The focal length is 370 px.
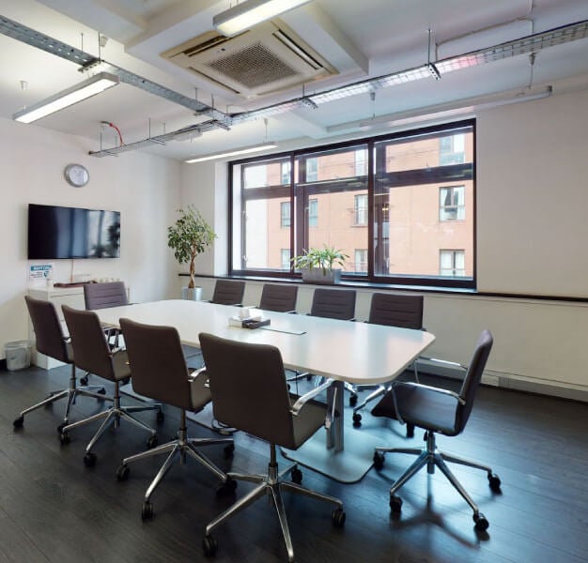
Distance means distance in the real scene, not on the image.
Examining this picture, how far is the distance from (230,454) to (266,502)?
534 millimetres

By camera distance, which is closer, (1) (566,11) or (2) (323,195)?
(1) (566,11)

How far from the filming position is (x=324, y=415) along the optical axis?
205 cm

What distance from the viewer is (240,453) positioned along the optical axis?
8.58 ft

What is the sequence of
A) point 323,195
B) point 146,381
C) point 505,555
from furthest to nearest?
1. point 323,195
2. point 146,381
3. point 505,555

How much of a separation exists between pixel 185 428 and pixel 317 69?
271cm

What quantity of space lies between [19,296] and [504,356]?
557 centimetres

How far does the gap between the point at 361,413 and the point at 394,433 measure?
40 cm

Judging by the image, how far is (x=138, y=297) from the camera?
5.91 m

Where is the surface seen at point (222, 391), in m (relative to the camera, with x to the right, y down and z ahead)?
(-0.36, 0.55, 1.86)

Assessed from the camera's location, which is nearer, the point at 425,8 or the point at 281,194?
the point at 425,8

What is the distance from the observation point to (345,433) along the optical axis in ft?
9.30

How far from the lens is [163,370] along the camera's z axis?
212cm

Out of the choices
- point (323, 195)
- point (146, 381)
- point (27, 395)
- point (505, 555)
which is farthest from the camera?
point (323, 195)

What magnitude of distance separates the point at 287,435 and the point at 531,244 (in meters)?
3.29

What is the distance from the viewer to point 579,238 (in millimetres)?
3490

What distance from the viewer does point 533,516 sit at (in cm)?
201

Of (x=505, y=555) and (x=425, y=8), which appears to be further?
(x=425, y=8)

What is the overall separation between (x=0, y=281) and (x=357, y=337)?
14.0 feet

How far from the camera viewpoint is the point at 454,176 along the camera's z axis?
4355 mm

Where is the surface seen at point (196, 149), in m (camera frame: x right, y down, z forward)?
(-1.49, -2.03, 5.76)

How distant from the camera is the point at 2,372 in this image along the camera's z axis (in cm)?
425

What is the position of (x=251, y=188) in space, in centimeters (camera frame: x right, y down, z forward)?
(-72, -156, 627)
